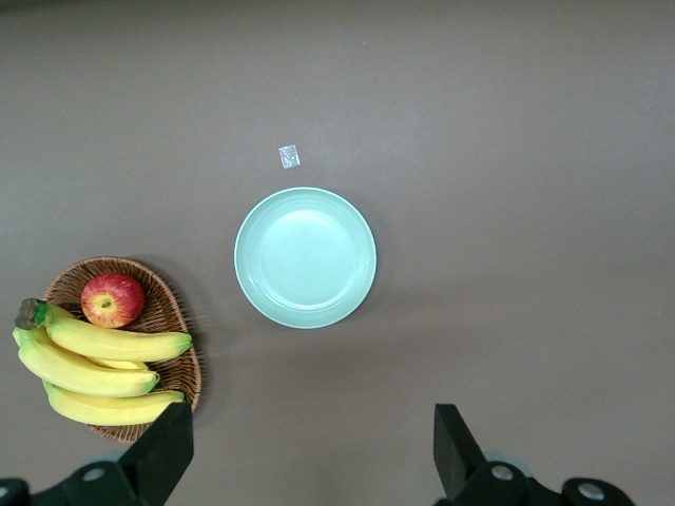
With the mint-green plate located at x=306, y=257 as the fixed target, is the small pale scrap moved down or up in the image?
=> down
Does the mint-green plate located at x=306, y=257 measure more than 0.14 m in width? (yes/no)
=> yes
